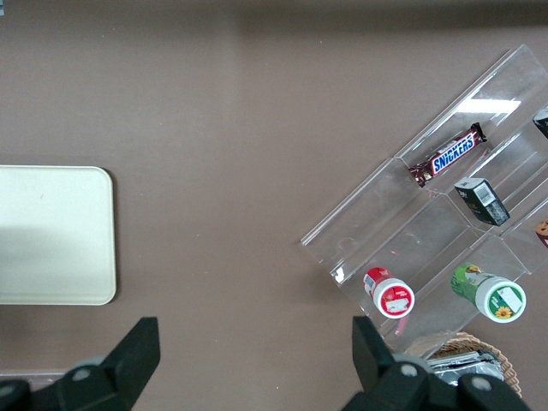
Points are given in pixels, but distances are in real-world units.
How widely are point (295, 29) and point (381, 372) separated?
1.948 feet

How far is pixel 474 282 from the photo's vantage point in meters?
0.444

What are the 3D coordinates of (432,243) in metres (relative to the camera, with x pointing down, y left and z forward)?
(0.073, -0.277, 0.614)

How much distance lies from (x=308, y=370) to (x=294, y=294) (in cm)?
15.1

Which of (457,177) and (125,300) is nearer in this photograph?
(457,177)

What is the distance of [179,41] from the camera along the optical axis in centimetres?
58.5

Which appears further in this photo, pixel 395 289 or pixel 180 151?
pixel 180 151

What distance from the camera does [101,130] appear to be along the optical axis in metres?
0.601

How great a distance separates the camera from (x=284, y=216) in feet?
2.017

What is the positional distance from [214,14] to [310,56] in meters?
0.178

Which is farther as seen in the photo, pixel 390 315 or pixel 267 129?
pixel 267 129

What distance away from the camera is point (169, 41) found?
1.921 feet

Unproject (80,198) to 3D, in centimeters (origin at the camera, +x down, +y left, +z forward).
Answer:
(-0.9, 35.3, 60.9)

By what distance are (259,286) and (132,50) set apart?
0.472 metres

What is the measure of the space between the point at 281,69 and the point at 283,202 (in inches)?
9.12

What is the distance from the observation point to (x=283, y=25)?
1.912ft

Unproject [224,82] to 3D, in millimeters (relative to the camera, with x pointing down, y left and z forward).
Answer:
(-210, 95, 592)

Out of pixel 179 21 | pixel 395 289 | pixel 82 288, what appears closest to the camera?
pixel 395 289

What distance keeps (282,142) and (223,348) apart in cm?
39.7

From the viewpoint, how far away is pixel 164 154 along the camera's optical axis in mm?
604

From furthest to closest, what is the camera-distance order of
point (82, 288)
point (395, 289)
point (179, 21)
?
1. point (82, 288)
2. point (179, 21)
3. point (395, 289)

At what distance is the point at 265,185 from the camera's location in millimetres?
610

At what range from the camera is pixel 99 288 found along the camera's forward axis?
625mm
